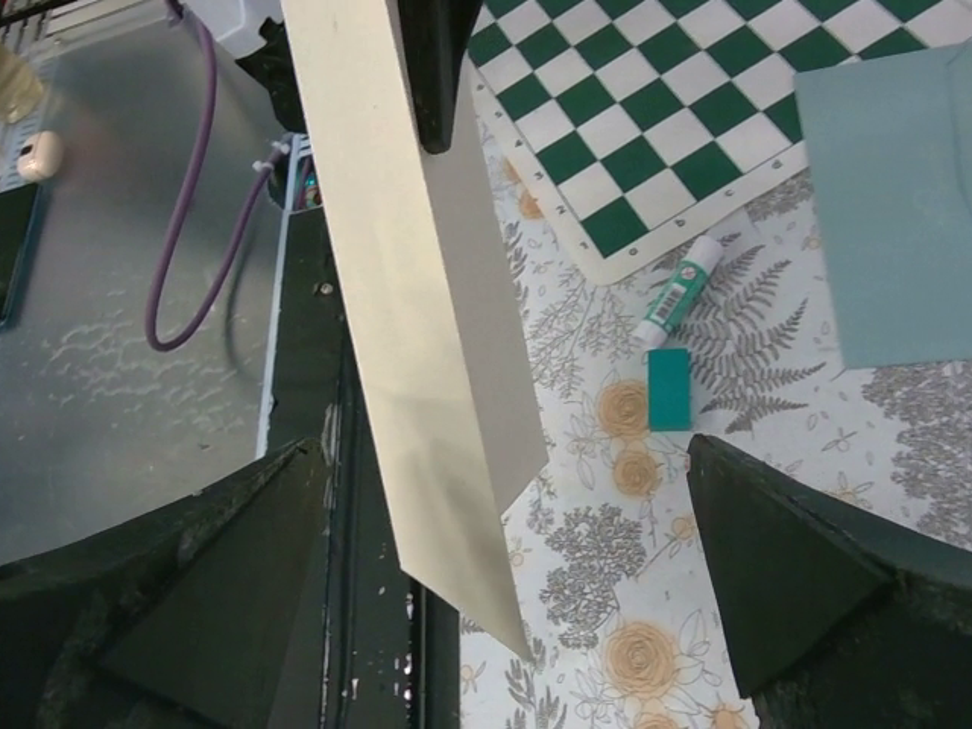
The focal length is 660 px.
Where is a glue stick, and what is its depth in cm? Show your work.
Position in the image: (684, 287)
Edges: (644, 345), (716, 240)
Apparent size = √((716 − 644)² + (345 − 240)²) = 127 px
True size ≈ 8.4 cm
Distance = focal length × true size ÷ apparent size = 660 × 8.4 ÷ 127 = 43.7 cm
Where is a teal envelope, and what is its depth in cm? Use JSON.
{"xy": [965, 143], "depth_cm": 41.0}
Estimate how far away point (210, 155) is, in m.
0.617
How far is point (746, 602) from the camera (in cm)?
11.3
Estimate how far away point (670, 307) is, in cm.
41.4
